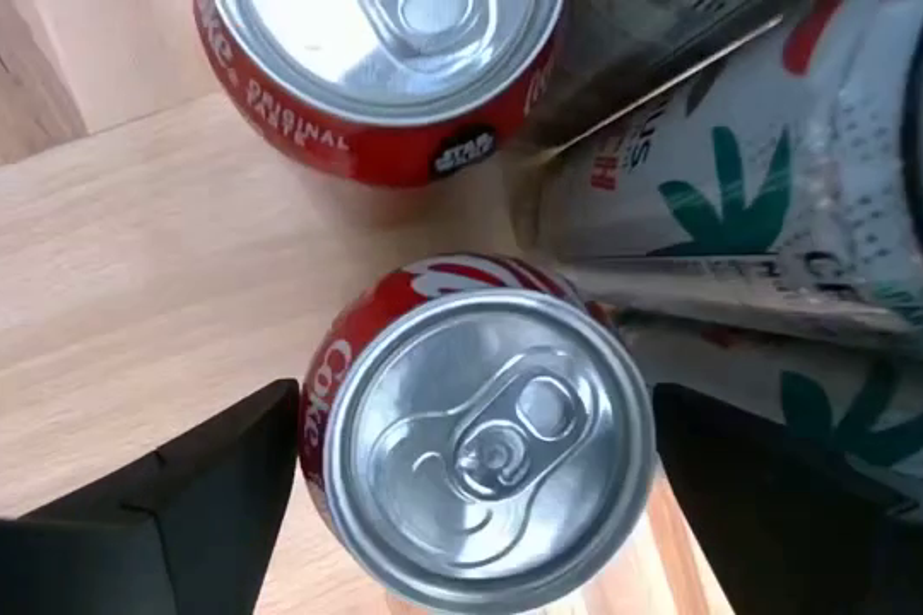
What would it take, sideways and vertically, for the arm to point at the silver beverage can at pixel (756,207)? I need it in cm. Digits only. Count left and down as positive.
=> -3.5, -4.1
